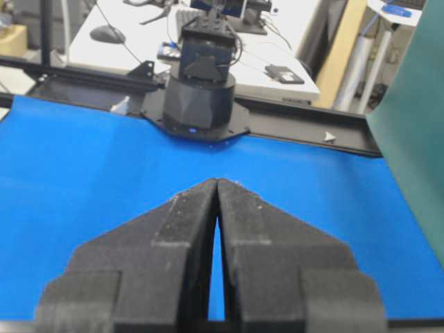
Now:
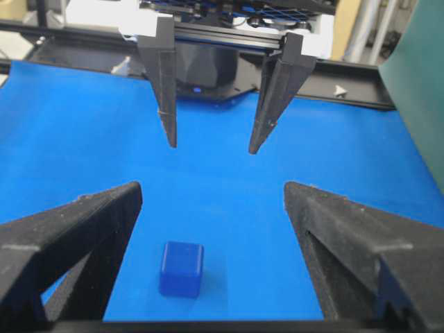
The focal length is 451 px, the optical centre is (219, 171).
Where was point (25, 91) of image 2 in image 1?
[25, 125]
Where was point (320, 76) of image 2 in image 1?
[310, 122]
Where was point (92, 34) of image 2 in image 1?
[93, 73]
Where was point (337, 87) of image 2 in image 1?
[326, 133]
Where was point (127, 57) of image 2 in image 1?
[127, 97]
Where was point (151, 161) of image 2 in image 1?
[146, 197]
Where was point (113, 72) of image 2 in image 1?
[112, 110]
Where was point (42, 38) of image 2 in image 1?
[45, 75]
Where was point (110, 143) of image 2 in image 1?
[106, 178]
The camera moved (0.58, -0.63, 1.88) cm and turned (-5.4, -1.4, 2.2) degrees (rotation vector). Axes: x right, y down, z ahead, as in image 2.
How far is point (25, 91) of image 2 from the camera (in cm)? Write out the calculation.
Same point in image 1: (25, 125)
Lens distortion: small
Without the rotation = (25, 125) rotated by (5.4, 1.4, -2.2) degrees = (33, 90)
Shift in x = 33 - 25 = 8 px, too small to triangulate
Depth by eye ≈ 69.9 cm
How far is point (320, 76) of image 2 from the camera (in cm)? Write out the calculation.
Same point in image 1: (310, 122)
Lens distortion: small
Without the rotation = (310, 122) rotated by (5.4, 1.4, -2.2) degrees = (320, 74)
Shift in y = 74 - 76 = -2 px, too small to triangulate
Depth by eye ≈ 87.6 cm
